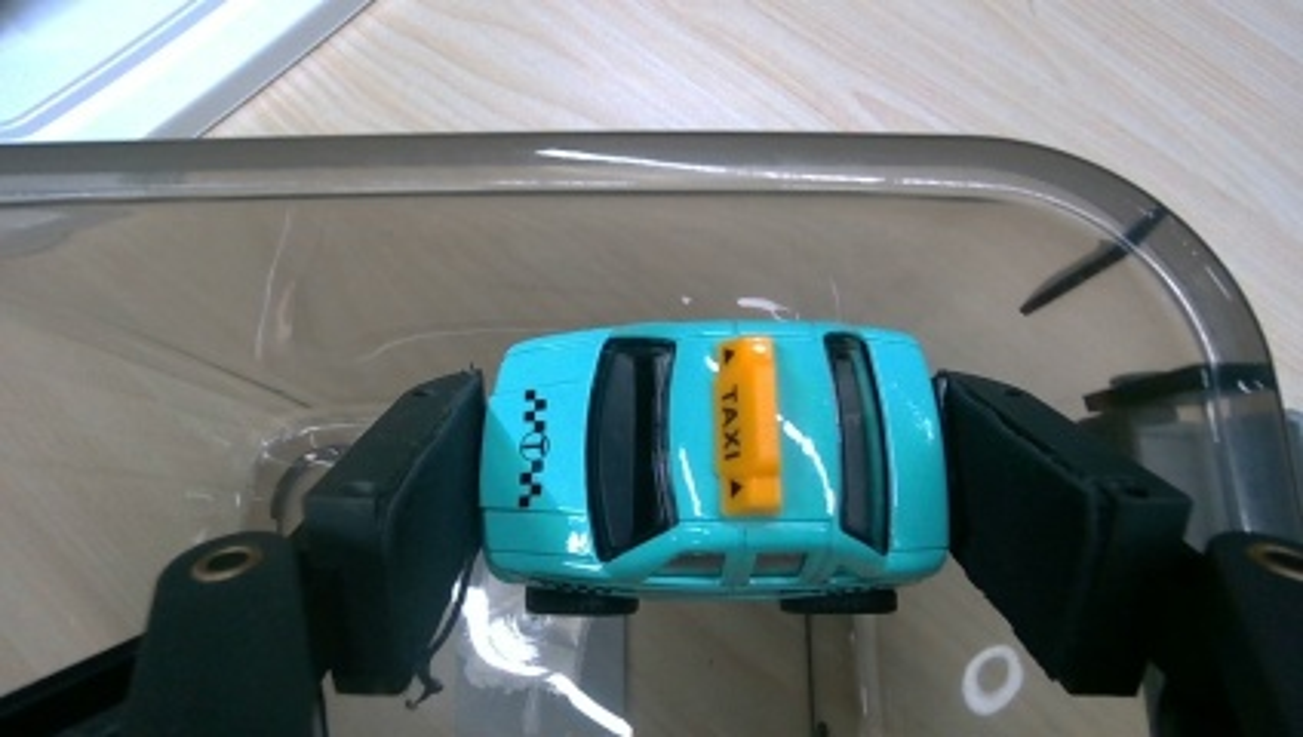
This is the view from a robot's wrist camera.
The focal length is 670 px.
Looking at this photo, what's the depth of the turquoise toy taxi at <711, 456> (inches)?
3.1in

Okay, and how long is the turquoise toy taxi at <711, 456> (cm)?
5.9cm

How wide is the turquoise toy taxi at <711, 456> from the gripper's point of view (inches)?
1.4in

